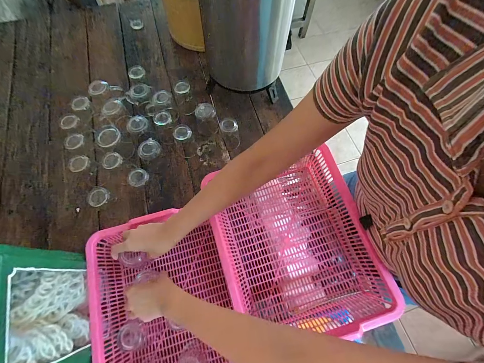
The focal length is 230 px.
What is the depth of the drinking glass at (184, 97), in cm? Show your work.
Opposite edges: (179, 81), (189, 115)
Real size ≈ 11.5 cm
Size in pixels = sqrt((189 - 179)^2 + (115 - 81)^2) = 35 px
Distance = focal length * real size / size in pixels = 230 * 11.5 / 35 = 75.6 cm
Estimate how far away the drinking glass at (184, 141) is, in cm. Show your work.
Opposite edges: (179, 124), (190, 158)
Real size ≈ 10.6 cm
Size in pixels = sqrt((190 - 179)^2 + (158 - 124)^2) = 36 px
Distance = focal length * real size / size in pixels = 230 * 10.6 / 36 = 67.7 cm
